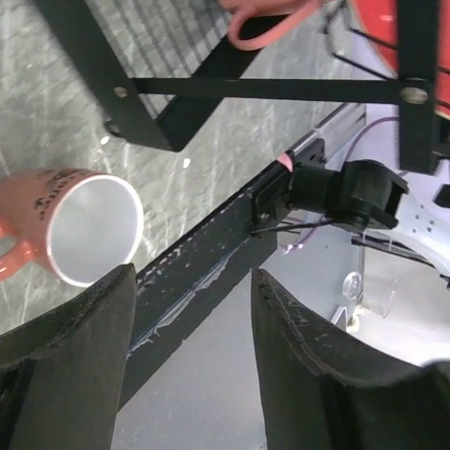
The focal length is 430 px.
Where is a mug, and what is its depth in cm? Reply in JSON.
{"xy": [77, 228], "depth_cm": 31.1}
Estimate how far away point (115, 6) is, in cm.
33.2
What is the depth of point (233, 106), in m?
0.480
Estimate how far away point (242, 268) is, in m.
0.566
